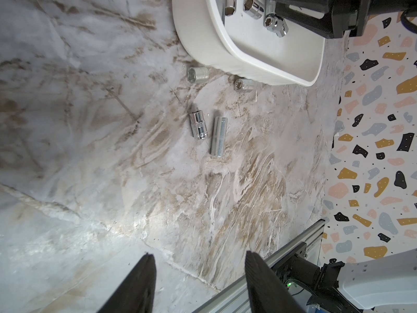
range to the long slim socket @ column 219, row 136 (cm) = 22.2
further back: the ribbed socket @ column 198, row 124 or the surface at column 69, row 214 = ribbed socket @ column 198, row 124
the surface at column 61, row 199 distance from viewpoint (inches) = 5.2
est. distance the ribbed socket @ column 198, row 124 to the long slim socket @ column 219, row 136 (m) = 0.036
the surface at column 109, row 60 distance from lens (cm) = 14.4
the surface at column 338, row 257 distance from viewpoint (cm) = 65.3
